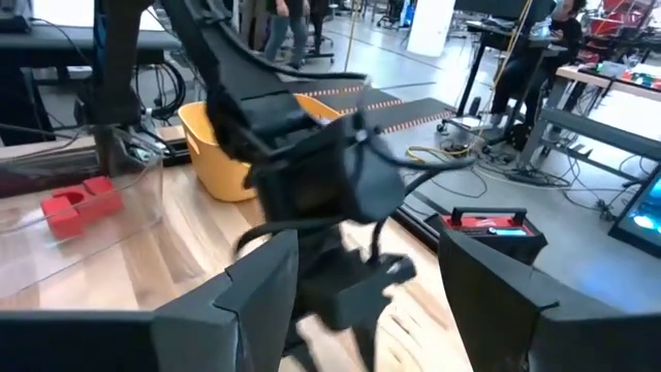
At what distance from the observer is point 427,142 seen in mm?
3259

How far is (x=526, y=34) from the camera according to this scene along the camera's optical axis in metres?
2.699

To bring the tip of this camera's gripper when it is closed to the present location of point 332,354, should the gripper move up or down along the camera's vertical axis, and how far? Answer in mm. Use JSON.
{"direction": "down", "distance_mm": 169}

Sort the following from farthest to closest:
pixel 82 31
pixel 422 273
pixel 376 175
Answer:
pixel 82 31 → pixel 422 273 → pixel 376 175

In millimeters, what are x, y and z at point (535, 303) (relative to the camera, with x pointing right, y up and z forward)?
(37, -21, 60)

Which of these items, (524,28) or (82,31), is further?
(524,28)

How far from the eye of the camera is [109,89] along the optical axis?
0.492 m

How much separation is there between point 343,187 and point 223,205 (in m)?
0.401

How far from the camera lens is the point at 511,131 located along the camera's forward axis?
3369mm

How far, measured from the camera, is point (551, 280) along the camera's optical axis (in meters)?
0.069

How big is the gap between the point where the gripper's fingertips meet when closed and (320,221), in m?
0.149

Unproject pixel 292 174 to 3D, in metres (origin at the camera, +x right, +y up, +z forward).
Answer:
(-0.032, 0.011, 0.263)

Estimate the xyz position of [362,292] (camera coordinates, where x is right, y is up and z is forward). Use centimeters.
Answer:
(2.1, -7.7, 24.7)

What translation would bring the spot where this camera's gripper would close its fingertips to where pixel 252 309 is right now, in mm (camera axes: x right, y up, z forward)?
(-27, -6, -42)

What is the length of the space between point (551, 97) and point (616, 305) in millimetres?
1726

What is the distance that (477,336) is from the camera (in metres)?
0.081

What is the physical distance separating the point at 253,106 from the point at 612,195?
3.396 meters

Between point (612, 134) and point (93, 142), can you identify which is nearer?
point (93, 142)

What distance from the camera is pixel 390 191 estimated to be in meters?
0.244

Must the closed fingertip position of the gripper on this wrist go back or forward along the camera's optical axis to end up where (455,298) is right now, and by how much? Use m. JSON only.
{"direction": "back", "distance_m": 0.018}

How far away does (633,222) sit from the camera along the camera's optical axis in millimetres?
2237

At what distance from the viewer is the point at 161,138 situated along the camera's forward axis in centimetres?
69.5

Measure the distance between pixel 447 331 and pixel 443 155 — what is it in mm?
2801

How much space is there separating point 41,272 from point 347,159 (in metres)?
0.435

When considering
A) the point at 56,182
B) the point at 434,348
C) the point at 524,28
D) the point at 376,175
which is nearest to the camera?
the point at 376,175

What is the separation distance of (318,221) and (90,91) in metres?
0.462

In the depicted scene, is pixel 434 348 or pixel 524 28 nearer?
pixel 434 348
